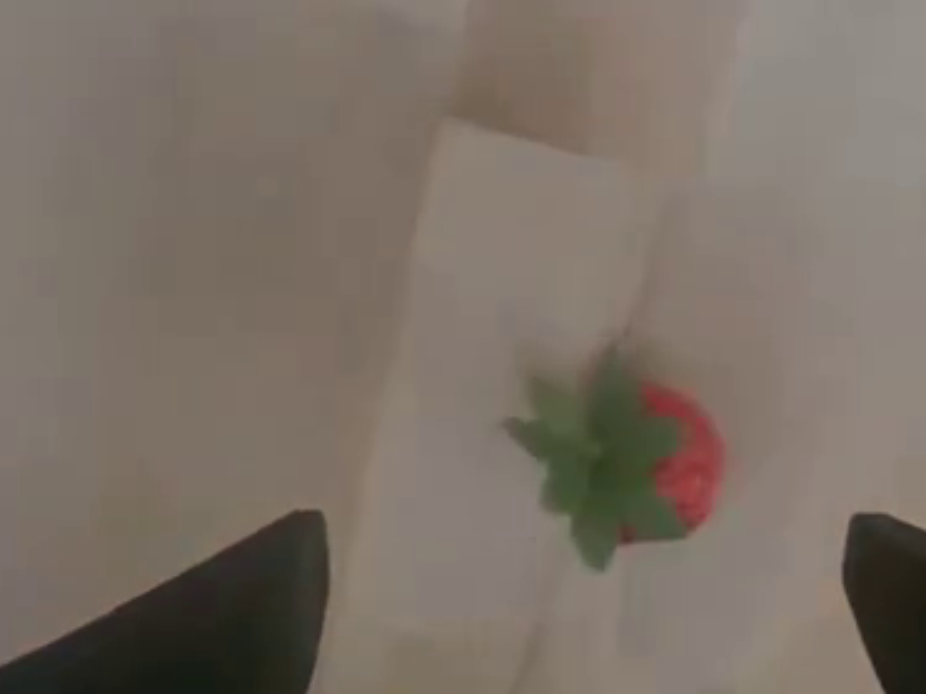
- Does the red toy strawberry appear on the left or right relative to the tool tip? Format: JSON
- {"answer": "right"}
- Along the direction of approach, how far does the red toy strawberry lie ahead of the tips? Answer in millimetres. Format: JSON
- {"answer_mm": 46}
